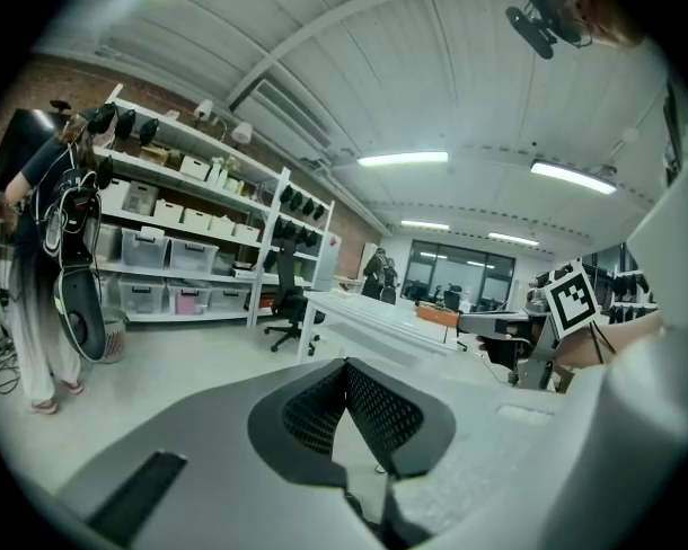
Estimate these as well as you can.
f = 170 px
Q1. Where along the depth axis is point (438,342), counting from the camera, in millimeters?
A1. 589 mm

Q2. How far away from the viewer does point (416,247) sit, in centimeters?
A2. 533.1 cm

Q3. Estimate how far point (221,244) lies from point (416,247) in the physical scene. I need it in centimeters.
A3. 527.3 cm

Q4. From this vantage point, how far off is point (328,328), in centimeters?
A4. 103.4 cm

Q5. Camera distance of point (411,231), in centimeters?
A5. 544.0 cm

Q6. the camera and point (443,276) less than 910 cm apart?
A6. yes

